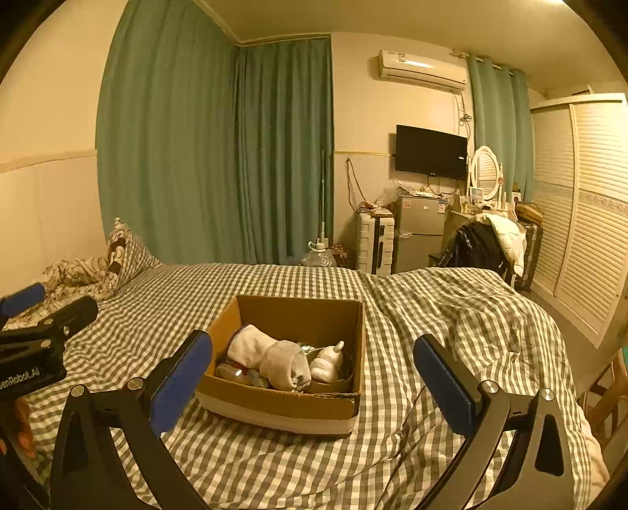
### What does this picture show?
Robot grippers reach toward an open cardboard box holding several items on a bed with a checkered cover, in a bedroom with green curtains, a wall-mounted TV and an air conditioner.

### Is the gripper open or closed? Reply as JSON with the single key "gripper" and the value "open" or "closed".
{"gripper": "open"}

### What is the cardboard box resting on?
It is resting on a bed with a checkered cover.

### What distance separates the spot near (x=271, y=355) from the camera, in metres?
0.28 m.

